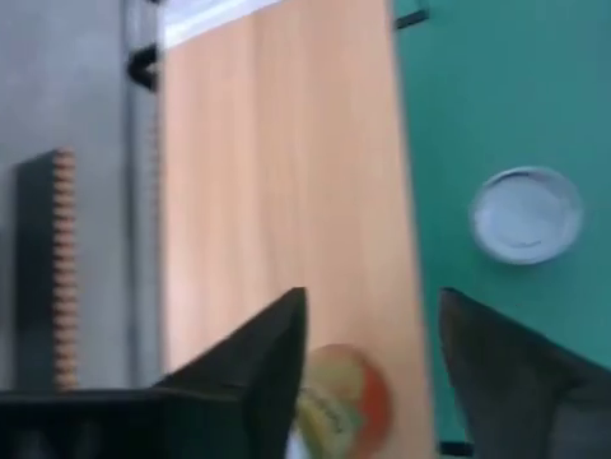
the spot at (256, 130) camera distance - 29 centimeters
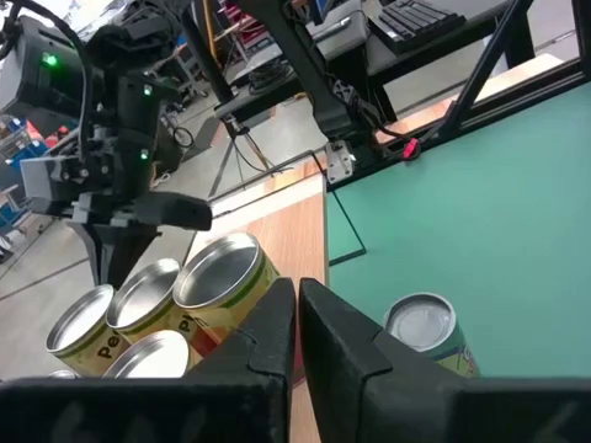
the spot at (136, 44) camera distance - 34 centimeters
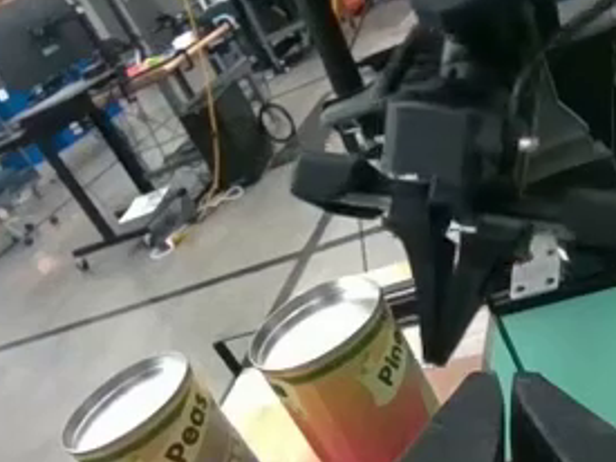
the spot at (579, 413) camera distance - 8 centimeters
